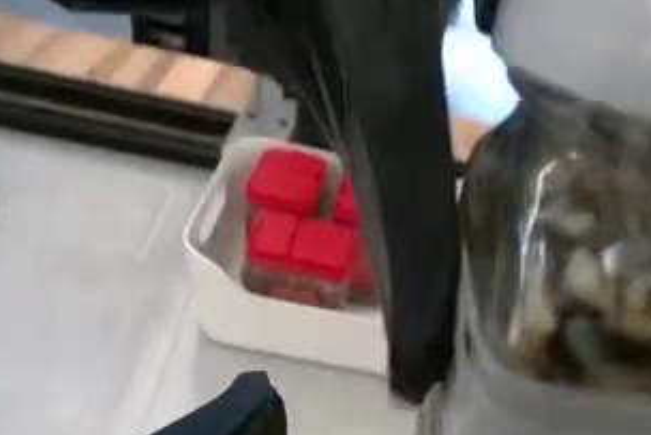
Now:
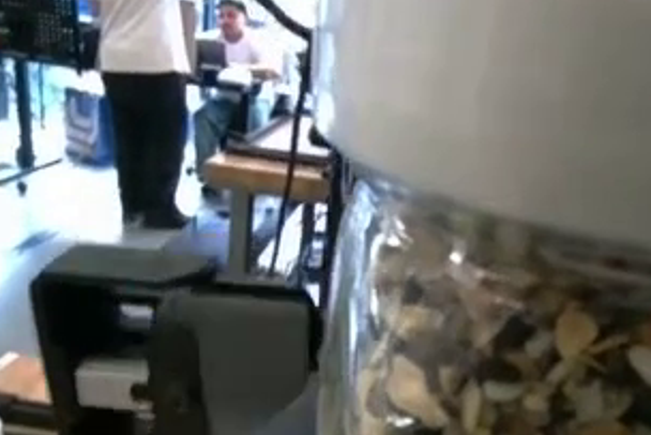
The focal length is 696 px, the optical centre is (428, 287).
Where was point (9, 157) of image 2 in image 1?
out of view
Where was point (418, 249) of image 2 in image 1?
moved
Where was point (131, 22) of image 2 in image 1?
out of view
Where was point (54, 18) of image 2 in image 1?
out of view
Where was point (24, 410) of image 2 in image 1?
out of view
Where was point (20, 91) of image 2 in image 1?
out of view
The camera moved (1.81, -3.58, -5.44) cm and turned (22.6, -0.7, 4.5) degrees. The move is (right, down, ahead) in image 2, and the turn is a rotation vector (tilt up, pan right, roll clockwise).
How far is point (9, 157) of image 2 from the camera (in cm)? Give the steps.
In image 1: out of view, so can't triangulate
Estimated depth ≈ 376.6 cm
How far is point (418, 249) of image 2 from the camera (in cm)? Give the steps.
In image 1: it moved, so can't triangulate
Estimated depth ≈ 5.4 cm
